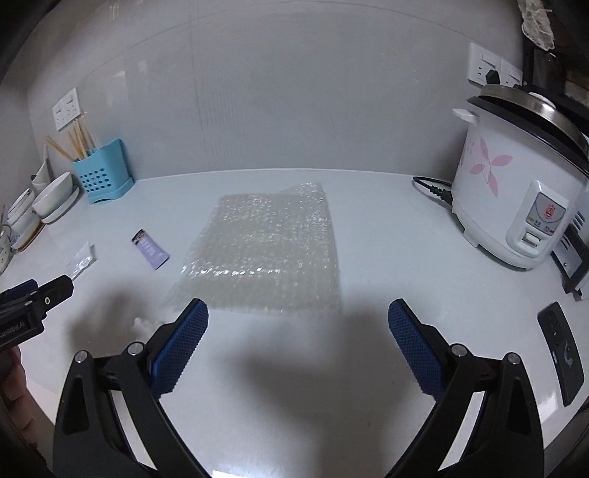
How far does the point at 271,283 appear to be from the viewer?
240mm

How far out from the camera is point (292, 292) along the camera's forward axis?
0.232 m

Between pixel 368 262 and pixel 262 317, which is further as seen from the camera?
pixel 368 262

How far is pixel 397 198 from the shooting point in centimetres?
36.2

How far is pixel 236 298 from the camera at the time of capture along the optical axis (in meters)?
0.227

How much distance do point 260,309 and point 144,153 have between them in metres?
0.464

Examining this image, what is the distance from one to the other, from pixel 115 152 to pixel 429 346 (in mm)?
609

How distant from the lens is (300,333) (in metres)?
0.198

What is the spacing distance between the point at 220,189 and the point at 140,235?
0.168 metres

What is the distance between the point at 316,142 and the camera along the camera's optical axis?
0.397 metres

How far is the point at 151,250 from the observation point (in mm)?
276

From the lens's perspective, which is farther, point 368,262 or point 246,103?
point 246,103

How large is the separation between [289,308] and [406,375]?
132 mm

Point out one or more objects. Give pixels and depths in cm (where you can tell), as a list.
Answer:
- rice cooker (515, 191)
- purple wrapper (150, 250): 27.6 cm
- clear plastic bag (81, 259)
- black remote (563, 353)
- crumpled white tissue (144, 325): 19.3 cm

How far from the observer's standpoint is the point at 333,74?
30.6 cm

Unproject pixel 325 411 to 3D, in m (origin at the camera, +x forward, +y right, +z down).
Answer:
(0.143, 0.020, 0.138)

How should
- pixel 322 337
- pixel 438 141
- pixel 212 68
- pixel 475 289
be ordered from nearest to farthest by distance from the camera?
1. pixel 322 337
2. pixel 475 289
3. pixel 212 68
4. pixel 438 141

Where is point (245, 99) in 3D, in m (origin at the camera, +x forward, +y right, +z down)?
(0.343, -0.099, -0.252)
